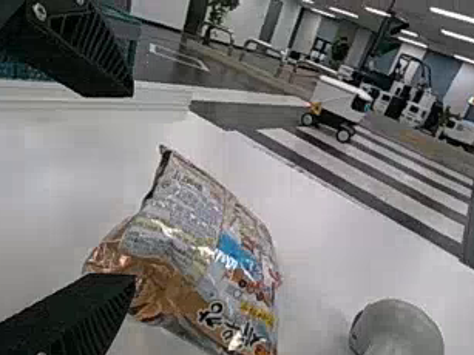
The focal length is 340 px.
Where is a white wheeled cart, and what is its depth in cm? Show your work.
Location: (340, 102)
Endpoints: (313, 98), (361, 119)
Size in pixels = sqrt((361 - 313)^2 + (119 - 98)^2) = 52 px
Real size: about 70.9 cm
Depth = focal length * real size / size in pixels = 340 * 70.9 / 52 = 463.6 cm
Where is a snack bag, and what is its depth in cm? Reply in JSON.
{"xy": [201, 233], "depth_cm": 27.6}
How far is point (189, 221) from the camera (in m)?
0.280
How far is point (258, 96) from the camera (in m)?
5.584
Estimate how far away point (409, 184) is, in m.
3.890
